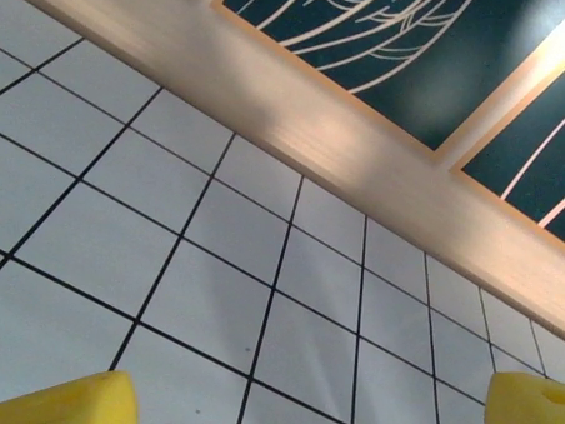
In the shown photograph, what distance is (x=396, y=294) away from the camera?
569 millimetres

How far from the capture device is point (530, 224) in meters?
0.649

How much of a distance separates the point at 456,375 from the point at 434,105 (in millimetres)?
308

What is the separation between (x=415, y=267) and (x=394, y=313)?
0.106 metres

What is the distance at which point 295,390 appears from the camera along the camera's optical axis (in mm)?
406

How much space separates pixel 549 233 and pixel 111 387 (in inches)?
27.13

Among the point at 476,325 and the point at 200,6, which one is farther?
the point at 476,325

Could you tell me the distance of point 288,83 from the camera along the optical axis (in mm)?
587

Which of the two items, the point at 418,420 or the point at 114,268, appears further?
the point at 418,420

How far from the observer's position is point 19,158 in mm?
413

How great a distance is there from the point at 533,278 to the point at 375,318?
1.043 feet

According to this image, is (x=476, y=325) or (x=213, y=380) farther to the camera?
(x=476, y=325)

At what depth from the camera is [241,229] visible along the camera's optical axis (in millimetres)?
501

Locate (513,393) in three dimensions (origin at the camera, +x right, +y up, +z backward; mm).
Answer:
(39, -31, -82)

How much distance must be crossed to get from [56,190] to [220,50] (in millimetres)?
263

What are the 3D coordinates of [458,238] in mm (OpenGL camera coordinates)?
(244, -36, -676)

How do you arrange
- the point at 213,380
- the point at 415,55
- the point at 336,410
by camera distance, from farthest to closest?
the point at 415,55 → the point at 336,410 → the point at 213,380

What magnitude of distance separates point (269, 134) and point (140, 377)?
14.30 inches

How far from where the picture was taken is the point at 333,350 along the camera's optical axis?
1.501 feet

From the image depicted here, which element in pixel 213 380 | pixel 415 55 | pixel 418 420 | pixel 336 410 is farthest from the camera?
pixel 415 55

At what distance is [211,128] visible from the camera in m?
0.589

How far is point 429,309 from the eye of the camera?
58.6cm

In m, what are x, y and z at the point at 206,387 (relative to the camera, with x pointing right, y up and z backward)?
(-0.056, -0.130, -0.367)
